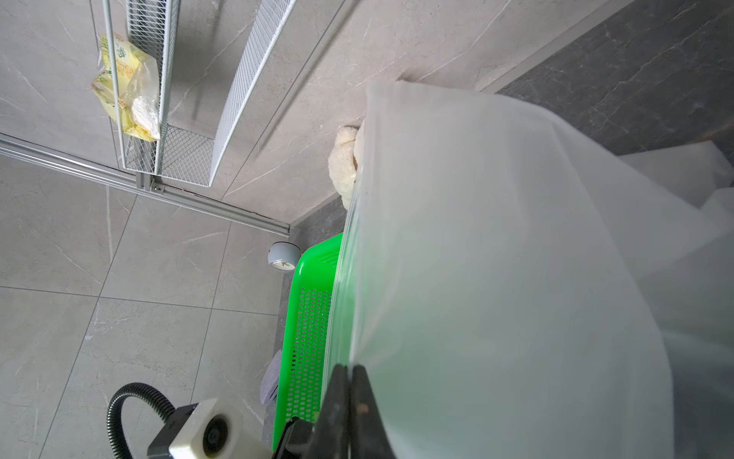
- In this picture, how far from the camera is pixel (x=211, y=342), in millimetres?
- 732 mm
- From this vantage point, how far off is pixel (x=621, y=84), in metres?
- 0.252 m
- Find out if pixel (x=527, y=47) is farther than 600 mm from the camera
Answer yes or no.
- no
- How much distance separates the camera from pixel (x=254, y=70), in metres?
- 0.267 m
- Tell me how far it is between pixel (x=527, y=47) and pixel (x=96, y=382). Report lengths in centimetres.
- 101.0 cm
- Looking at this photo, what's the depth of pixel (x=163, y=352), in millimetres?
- 667 mm
